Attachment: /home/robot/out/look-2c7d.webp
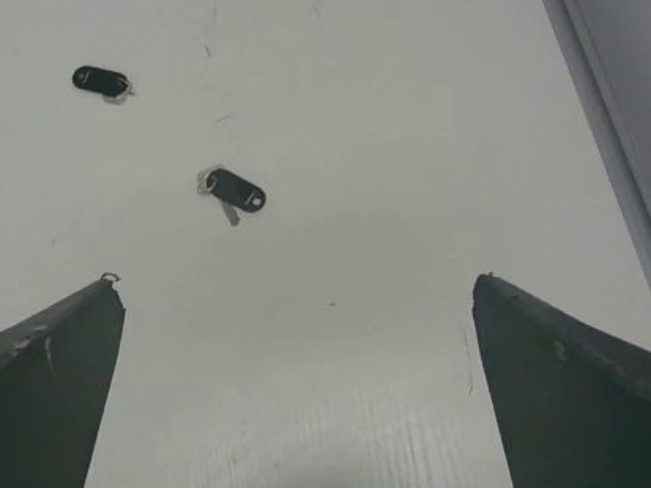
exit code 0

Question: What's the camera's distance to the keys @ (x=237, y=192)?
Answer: 0.458 m

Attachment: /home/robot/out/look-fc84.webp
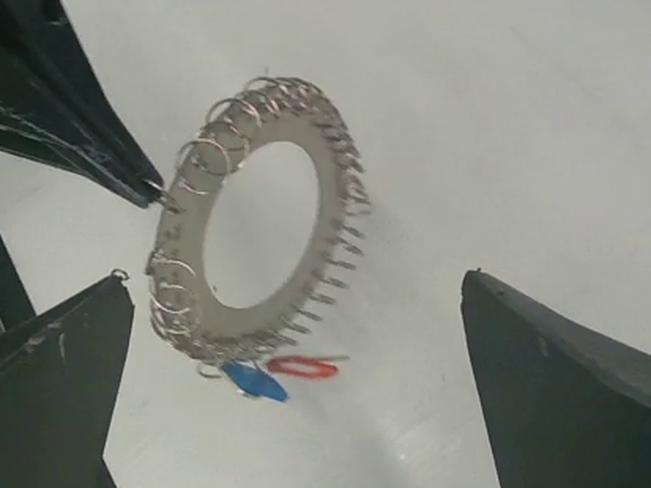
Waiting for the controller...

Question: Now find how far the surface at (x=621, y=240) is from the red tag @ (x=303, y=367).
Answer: 0.232 m

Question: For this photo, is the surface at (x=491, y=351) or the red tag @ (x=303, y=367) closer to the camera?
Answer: The surface at (x=491, y=351)

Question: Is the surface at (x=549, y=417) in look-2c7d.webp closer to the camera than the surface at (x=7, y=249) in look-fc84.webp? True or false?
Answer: True

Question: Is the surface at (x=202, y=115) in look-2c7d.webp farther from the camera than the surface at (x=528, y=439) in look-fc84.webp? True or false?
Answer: True

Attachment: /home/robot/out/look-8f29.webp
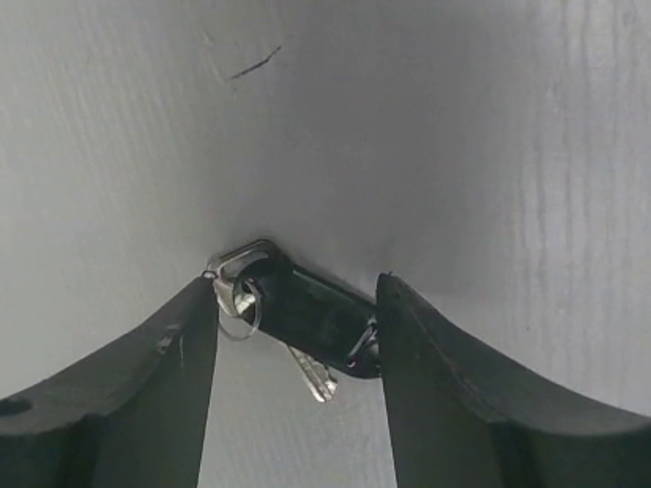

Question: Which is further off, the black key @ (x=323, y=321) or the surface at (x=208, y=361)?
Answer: The black key @ (x=323, y=321)

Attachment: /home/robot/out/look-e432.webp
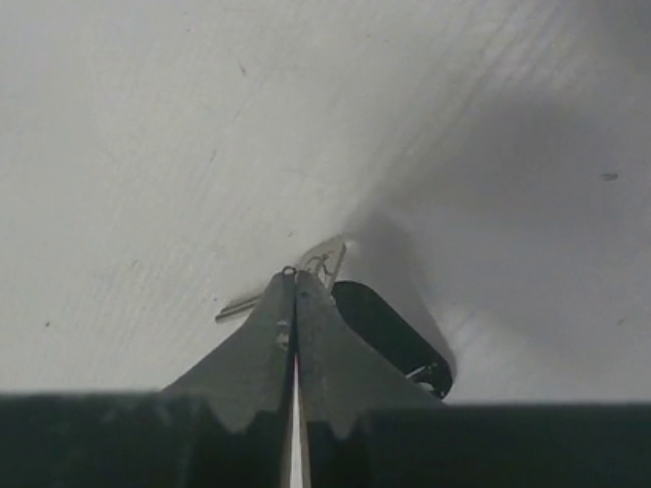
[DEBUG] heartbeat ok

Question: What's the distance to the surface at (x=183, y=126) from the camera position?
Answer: 0.185 m

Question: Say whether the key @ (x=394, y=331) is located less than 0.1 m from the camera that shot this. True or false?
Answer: False

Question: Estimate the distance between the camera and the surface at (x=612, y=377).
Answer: 0.157 m

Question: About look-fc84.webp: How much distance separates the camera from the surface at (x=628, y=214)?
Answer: 0.424 m

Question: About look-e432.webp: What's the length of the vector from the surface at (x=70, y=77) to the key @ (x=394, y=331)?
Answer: 0.132 m

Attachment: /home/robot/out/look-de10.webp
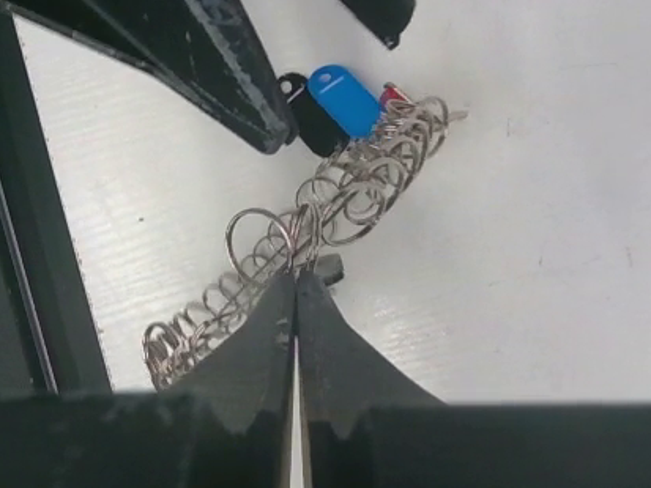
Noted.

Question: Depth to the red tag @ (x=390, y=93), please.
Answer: 0.297 m

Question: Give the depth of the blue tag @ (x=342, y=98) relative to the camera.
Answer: 0.293 m

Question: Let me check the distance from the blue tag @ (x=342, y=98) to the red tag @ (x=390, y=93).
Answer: 0.024 m

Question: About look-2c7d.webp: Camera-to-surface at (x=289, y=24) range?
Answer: 0.517 m

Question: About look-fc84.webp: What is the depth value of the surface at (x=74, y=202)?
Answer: 0.515 m

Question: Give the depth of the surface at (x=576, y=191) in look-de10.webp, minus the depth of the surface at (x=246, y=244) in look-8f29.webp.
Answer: 0.143 m

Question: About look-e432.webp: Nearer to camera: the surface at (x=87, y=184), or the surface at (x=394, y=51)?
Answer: The surface at (x=394, y=51)

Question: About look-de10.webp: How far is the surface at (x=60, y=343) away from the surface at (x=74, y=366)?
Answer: 0.014 m

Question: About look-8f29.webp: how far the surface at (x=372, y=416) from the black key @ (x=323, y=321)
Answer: 0.037 m

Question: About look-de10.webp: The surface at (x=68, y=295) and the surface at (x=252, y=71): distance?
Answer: 0.245 m

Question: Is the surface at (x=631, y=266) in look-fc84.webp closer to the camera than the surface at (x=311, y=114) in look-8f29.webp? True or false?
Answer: False

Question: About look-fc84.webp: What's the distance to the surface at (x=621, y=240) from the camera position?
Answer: 0.419 m

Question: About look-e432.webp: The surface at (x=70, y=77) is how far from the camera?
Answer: 0.197 m

